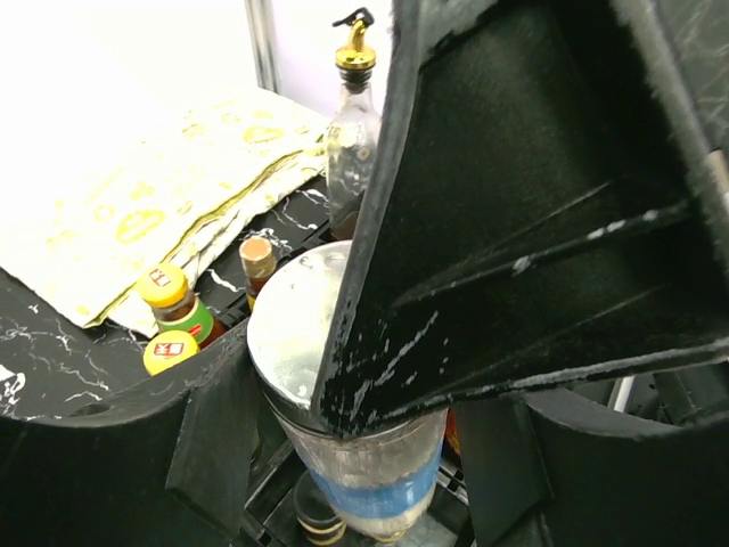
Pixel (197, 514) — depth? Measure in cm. 8 cm
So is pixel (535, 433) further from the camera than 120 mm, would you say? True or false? false
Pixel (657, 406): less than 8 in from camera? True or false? false
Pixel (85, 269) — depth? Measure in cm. 54 cm
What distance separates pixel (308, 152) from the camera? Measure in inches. 26 in
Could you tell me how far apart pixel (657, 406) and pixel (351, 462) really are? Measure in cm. 42 cm
